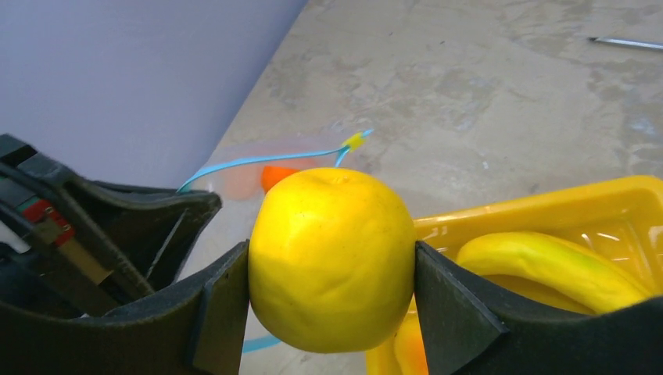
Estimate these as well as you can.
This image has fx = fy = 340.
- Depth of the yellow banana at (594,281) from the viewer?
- 235 mm
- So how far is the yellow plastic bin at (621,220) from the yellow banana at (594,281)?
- 90 mm
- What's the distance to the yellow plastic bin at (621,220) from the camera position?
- 286 mm
